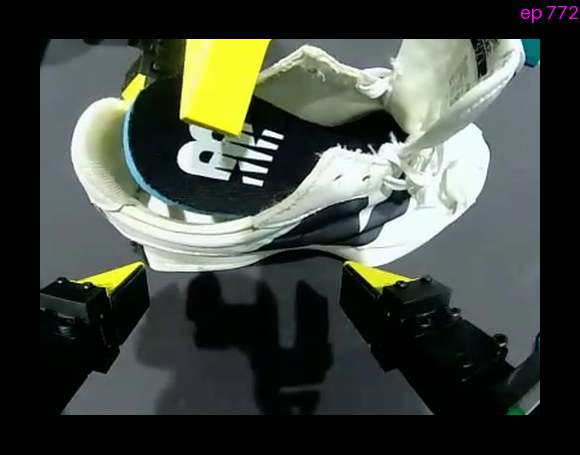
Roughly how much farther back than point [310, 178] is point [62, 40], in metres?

0.131 metres

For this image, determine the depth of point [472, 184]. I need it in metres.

0.169 metres

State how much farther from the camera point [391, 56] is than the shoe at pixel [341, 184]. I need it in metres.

0.157 metres

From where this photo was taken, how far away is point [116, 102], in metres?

0.092 metres

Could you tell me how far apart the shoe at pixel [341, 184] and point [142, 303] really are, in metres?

0.096 metres

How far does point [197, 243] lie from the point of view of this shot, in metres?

0.118 metres

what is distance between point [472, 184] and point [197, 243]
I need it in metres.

0.187 metres

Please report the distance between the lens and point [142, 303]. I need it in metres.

0.102 metres

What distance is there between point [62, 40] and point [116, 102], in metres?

0.366 metres

